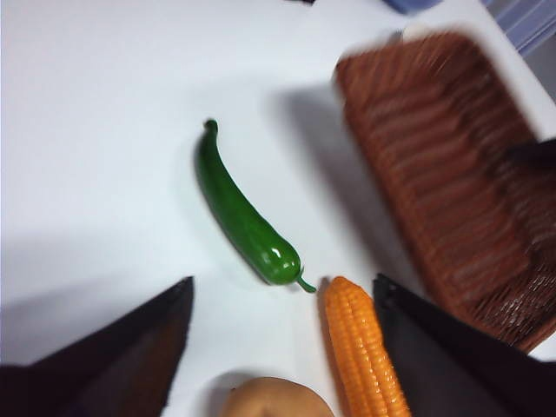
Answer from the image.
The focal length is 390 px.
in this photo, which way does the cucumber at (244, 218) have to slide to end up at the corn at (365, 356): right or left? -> Right
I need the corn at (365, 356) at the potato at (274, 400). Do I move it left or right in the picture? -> Left
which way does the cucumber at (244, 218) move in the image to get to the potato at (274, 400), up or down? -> Down
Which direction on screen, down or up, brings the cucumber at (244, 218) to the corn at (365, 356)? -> Down
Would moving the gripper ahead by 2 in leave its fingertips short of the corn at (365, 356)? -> Yes
